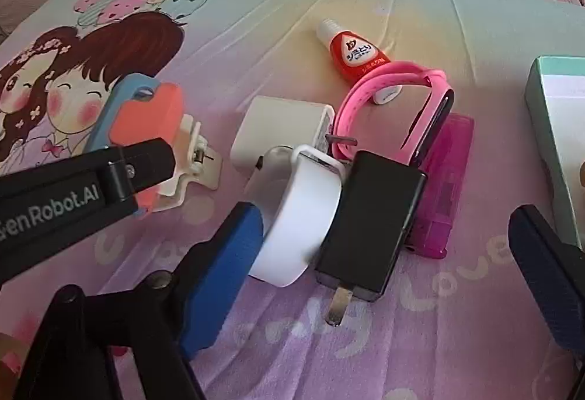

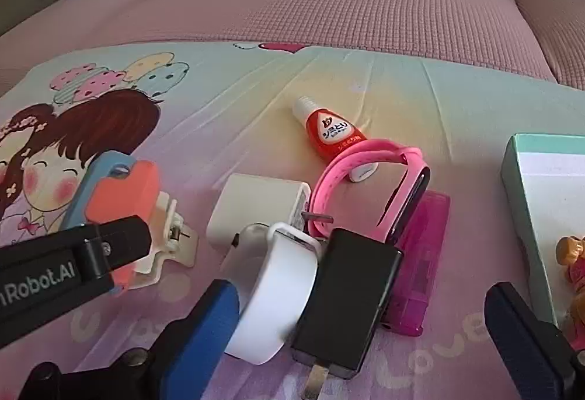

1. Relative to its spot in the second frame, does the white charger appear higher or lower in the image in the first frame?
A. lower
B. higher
B
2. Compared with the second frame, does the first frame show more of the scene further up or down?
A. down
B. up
A
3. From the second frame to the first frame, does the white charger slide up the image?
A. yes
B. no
A
